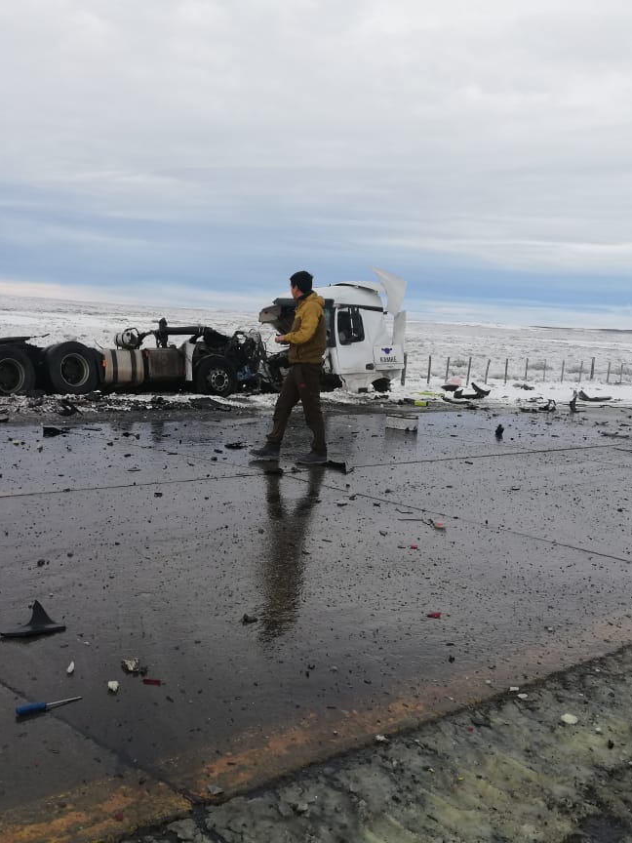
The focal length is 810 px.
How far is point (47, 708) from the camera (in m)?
3.180
